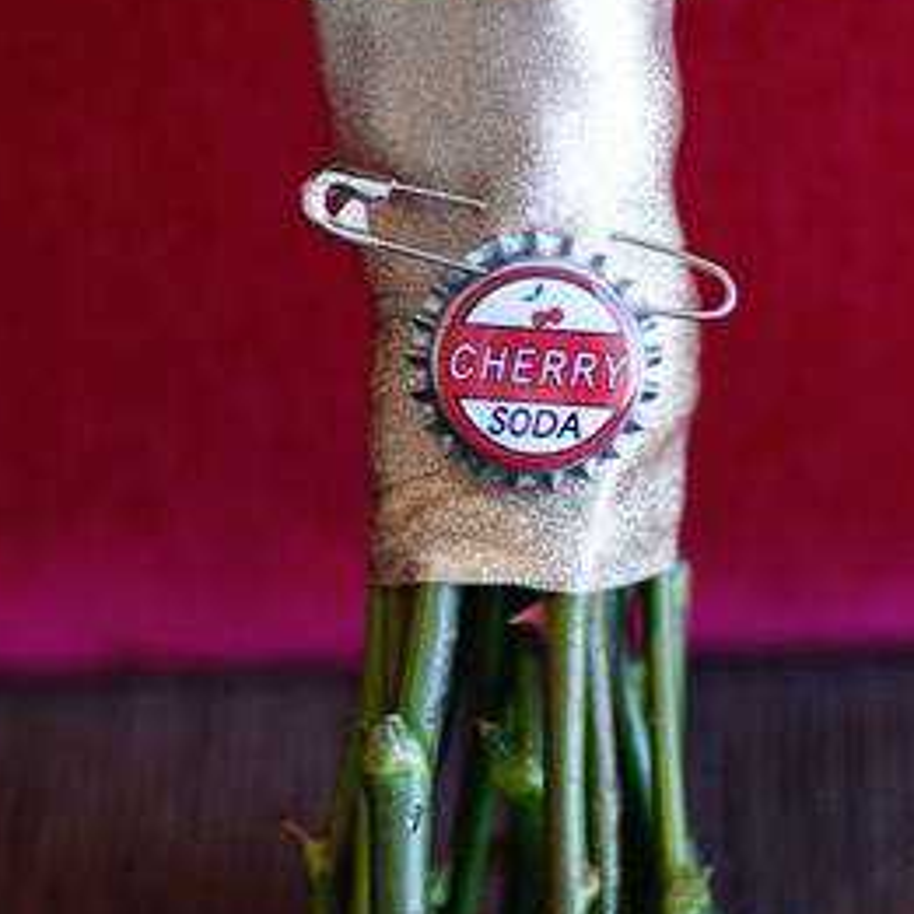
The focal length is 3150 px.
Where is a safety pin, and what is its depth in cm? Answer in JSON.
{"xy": [376, 190], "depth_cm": 41.2}
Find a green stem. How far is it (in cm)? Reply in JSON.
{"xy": [670, 831], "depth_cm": 44.0}
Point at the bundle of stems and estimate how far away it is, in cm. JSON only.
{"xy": [513, 660], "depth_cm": 44.3}
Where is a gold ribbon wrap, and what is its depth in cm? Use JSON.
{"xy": [551, 169], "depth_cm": 40.7}
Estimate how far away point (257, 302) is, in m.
0.570
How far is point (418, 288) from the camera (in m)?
0.414
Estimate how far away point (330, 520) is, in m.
0.590
